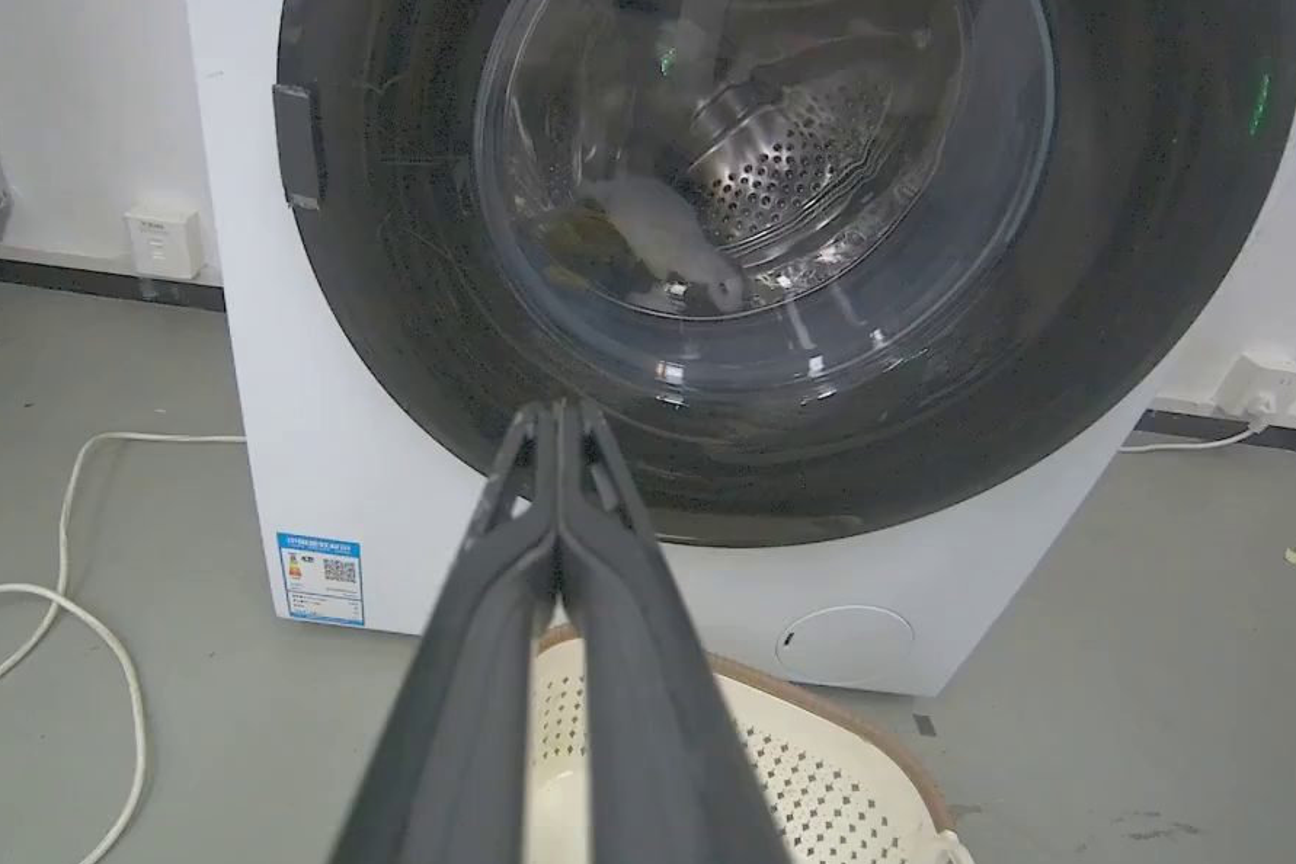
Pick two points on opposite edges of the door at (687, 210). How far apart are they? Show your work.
Real span ≈ 48.4 cm
Endpoints: (296, 210), (1258, 210)
Span in the image = 1258 - 296 = 962 px
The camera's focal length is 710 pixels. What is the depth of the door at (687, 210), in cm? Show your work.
Depth = focal length × real span / span in the image = 710 × 48.4 / 962 = 35.7 cm
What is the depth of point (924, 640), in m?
0.598
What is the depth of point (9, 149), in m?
0.998
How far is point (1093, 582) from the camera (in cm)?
83.0
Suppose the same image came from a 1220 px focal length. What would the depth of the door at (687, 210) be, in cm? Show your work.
Depth = focal length × real span / span in the image = 1220 × 48.4 / 962 = 61.4 cm
